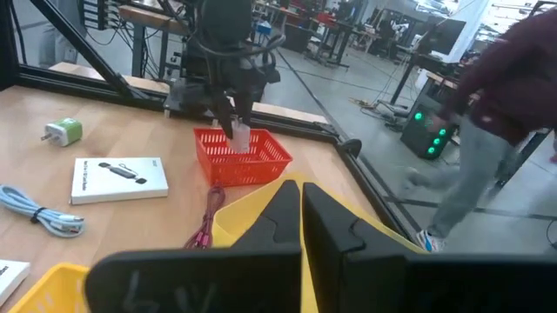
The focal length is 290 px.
From the hand's current position, the box at pixel column 110, row 178 is to the left.
Along the gripper's pointing direction, the box at pixel column 110, row 178 lies ahead of the fingertips by 26.4 cm.
